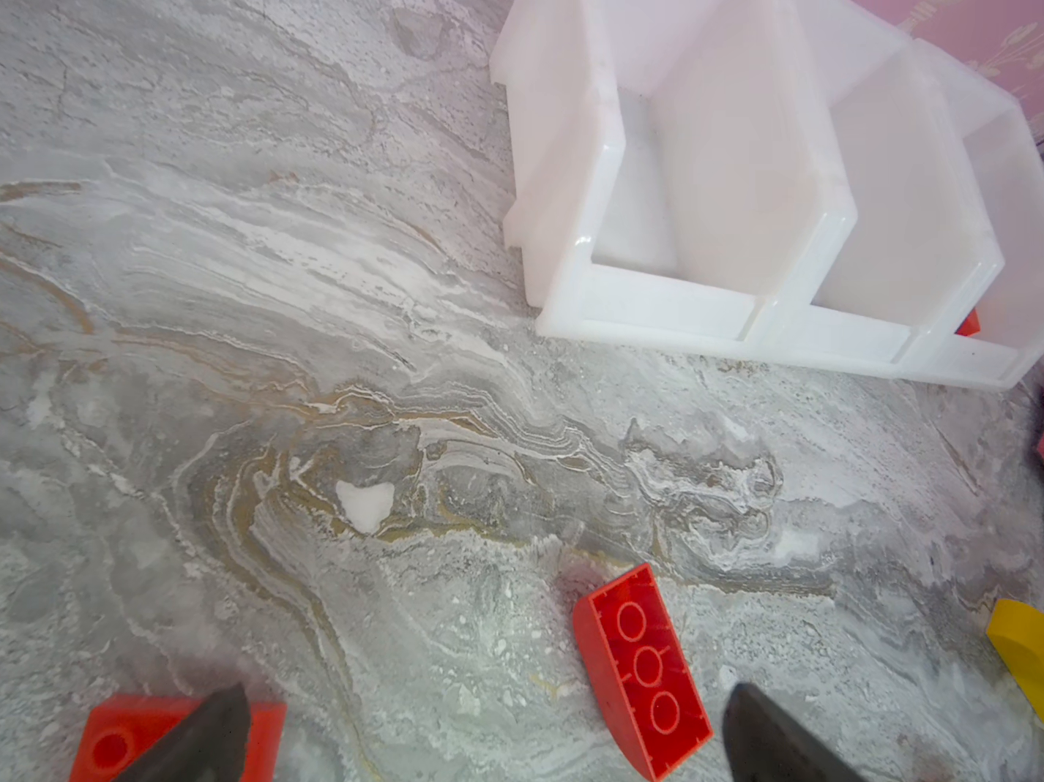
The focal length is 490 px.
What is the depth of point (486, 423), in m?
0.208
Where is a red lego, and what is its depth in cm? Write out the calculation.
Position in the image: (640, 674)
Endpoints: (595, 694), (686, 660)
Size in pixels = √((686 − 595)² + (694 − 660)²) = 97 px
Actual size ≈ 3.8 cm
Depth = focal length × actual size / size in pixels = 490 × 3.8 / 97 = 19.2 cm
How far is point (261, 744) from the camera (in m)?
0.142
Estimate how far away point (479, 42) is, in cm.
26.4
